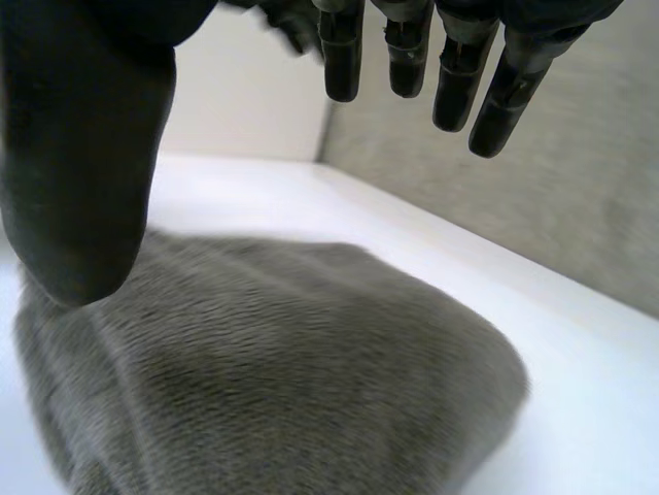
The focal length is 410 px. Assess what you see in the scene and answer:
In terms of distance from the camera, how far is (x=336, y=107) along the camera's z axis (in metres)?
0.913

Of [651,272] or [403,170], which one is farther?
[403,170]

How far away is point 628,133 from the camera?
0.526 metres

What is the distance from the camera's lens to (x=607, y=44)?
1.757 ft

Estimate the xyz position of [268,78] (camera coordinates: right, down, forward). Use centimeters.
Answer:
(-11.3, -32.3, 79.1)

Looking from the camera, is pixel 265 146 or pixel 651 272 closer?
pixel 651 272

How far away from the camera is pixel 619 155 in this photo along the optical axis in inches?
21.06

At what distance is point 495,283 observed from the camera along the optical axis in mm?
521

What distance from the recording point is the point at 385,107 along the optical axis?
0.815 metres

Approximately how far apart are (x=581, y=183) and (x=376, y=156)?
387 millimetres

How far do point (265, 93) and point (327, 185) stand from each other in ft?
0.729

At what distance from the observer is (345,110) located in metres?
0.896

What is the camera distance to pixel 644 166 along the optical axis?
51.7 cm

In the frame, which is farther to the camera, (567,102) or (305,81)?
(305,81)

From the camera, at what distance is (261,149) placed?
85.2cm

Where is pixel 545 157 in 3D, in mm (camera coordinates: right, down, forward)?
(328, -130, 603)

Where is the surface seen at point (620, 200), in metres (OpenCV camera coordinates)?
(0.395, -0.058, 0.539)

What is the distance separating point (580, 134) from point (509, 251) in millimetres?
196

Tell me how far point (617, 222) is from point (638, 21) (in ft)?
0.835

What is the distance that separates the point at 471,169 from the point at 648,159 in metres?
0.242

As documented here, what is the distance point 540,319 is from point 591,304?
0.124 meters
